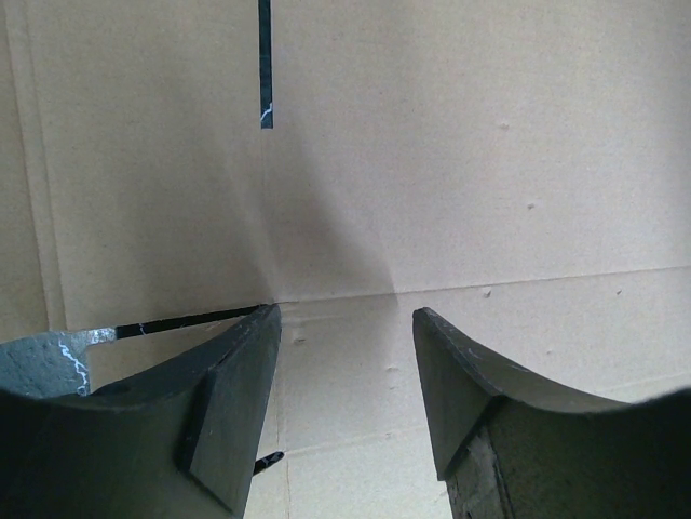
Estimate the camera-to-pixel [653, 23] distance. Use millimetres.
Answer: ~183 millimeters.
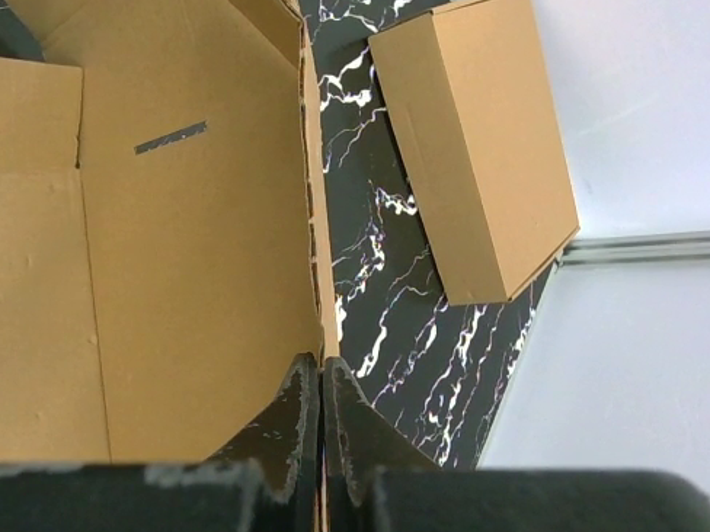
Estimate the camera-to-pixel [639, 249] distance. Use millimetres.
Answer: ~749 millimeters.
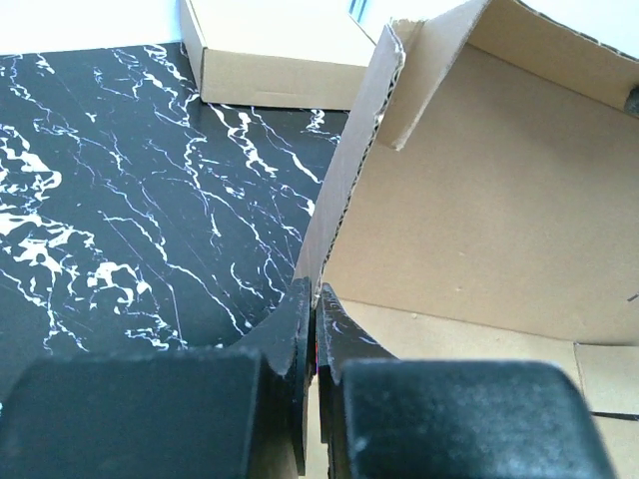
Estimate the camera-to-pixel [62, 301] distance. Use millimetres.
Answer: ~262 millimeters.
